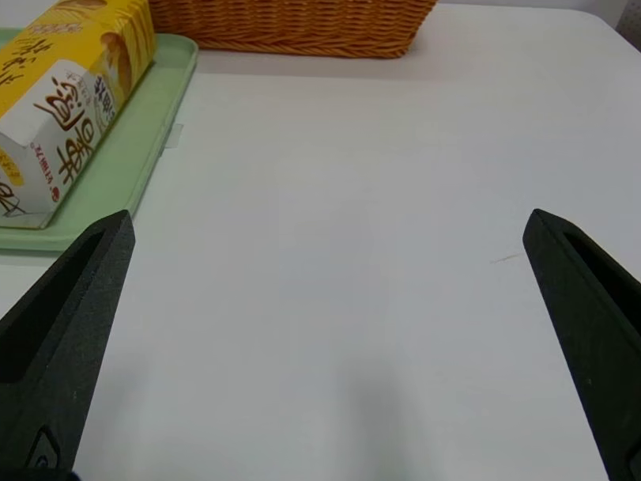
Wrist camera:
[request] hey which is further back, the spot at pixel (190, 271) or the spot at pixel (573, 320)
[A] the spot at pixel (573, 320)
[B] the spot at pixel (190, 271)
[reply] B
[request] What's the depth to the spot at pixel (213, 20)?
[A] 25 in
[B] 17 in
[reply] B
[request] Which is further into the scene, the spot at pixel (4, 354) or the spot at pixel (284, 456)?
[A] the spot at pixel (284, 456)
[B] the spot at pixel (4, 354)
[reply] A
[request] The spot at pixel (372, 86): less than 30 in from camera?
[A] No
[B] Yes
[reply] B
[request] Report the depth value at the spot at pixel (571, 129).
[A] 3 in
[B] 5 in
[C] 9 in
[D] 15 in
[reply] D
[request] How far is the spot at pixel (190, 271) away from the spot at pixel (571, 129)?
[A] 66 in
[B] 12 in
[C] 21 in
[D] 37 in
[reply] B
